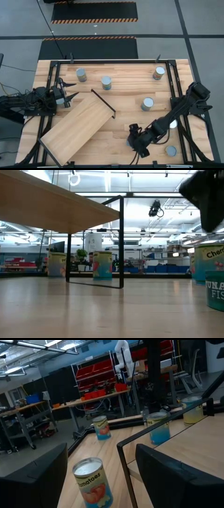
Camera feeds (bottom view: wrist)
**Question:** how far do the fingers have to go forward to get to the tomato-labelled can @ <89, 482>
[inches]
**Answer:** about 5.9 in

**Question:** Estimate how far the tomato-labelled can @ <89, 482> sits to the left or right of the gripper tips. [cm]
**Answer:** left by 1.5 cm

